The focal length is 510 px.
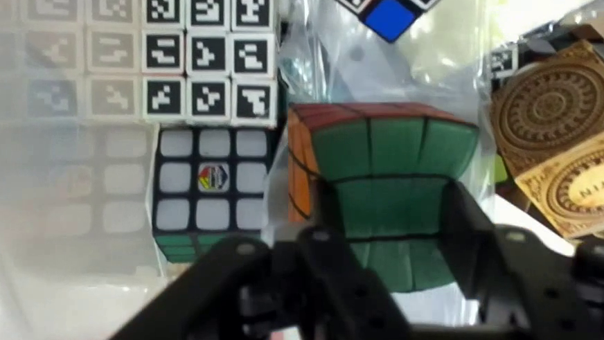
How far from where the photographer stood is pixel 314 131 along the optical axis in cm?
15.2

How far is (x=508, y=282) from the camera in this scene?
0.110 m

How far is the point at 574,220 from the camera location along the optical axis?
24.9 cm

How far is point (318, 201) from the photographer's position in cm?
15.0

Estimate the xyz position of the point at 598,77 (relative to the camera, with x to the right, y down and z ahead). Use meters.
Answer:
(0.134, -0.042, 0.230)

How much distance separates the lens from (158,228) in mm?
226

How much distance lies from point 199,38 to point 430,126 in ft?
0.347

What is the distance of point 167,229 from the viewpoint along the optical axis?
226 mm

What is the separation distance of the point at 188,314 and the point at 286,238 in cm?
4.4

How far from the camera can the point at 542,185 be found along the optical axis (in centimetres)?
23.7

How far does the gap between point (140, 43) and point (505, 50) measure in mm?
169

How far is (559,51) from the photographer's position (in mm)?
247

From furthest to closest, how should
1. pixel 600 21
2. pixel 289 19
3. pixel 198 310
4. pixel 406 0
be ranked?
pixel 600 21
pixel 289 19
pixel 406 0
pixel 198 310

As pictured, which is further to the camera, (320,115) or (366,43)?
(366,43)

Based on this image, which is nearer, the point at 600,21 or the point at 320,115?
the point at 320,115

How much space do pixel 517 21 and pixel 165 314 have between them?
0.203 metres

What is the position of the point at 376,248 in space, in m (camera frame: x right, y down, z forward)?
(0.023, 0.025, 0.161)

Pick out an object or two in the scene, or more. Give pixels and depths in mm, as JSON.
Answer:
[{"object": "brown patterned cube", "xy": [587, 136], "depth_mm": 222}, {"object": "white-faced cube", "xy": [212, 176], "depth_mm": 232}]
